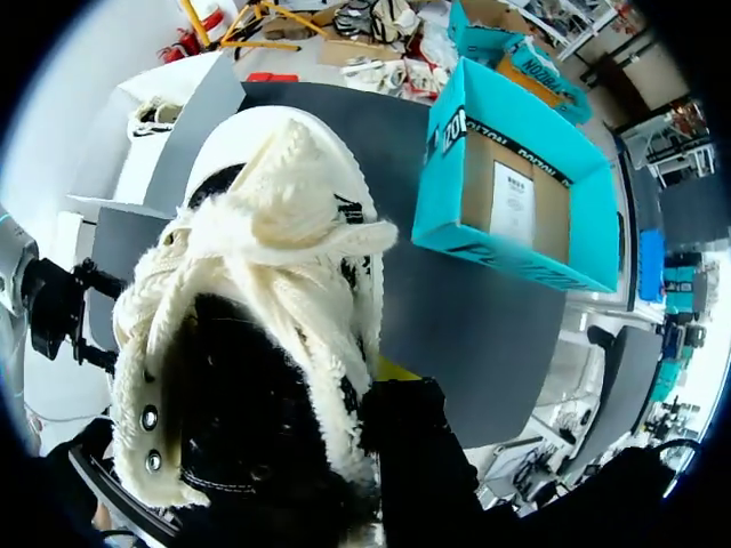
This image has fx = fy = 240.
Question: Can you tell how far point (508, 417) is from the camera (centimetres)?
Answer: 40.6cm

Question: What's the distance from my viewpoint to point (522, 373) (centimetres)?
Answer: 40.8cm

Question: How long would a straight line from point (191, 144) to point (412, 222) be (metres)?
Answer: 0.389m

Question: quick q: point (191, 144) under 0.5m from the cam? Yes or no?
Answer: yes

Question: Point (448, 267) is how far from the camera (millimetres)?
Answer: 389mm

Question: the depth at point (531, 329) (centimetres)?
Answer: 41.0cm

